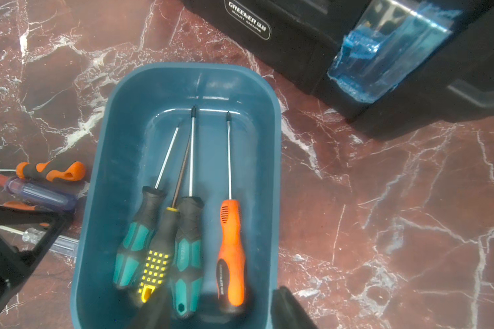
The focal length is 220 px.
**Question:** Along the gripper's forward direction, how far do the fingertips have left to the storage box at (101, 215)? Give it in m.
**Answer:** 0.104 meters

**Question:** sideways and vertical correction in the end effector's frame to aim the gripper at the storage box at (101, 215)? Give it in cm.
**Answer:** 11.2 centimeters to the left, 3.9 centimeters down

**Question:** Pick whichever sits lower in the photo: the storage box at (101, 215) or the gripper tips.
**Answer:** the gripper tips

